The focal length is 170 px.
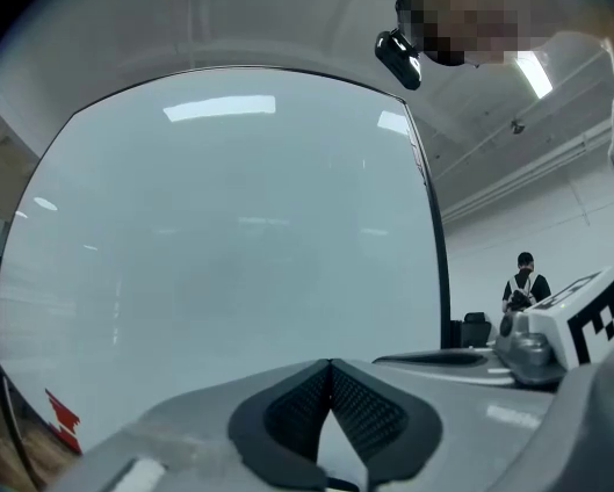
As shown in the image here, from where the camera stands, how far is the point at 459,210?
204.8 cm

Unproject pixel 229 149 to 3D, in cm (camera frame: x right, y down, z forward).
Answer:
(-11.3, -14.1, 23.4)

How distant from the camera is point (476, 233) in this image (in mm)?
1834

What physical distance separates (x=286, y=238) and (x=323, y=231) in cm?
4.5

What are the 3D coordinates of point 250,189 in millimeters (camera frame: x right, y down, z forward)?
(-72, -72, 218)

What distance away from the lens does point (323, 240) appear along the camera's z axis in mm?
209

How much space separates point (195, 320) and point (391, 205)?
289mm

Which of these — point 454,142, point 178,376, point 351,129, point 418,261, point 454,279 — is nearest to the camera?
point 178,376

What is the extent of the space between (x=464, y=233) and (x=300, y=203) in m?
2.928

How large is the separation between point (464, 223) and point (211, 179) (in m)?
3.048

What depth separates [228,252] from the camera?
19.4 centimetres

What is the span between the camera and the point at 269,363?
0.540 ft

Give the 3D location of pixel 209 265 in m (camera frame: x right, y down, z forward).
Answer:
(-0.112, 0.020, 0.188)

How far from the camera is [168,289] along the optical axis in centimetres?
17.4

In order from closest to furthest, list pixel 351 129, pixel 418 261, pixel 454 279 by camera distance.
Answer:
1. pixel 418 261
2. pixel 351 129
3. pixel 454 279

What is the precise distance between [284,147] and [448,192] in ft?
9.602

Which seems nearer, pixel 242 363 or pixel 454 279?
pixel 242 363

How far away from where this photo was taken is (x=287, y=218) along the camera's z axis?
0.212m

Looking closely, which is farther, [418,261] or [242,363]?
[418,261]

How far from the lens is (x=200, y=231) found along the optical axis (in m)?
0.198

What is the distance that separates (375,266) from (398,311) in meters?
0.066

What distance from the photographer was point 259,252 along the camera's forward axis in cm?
19.8

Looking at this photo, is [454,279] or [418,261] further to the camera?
[454,279]
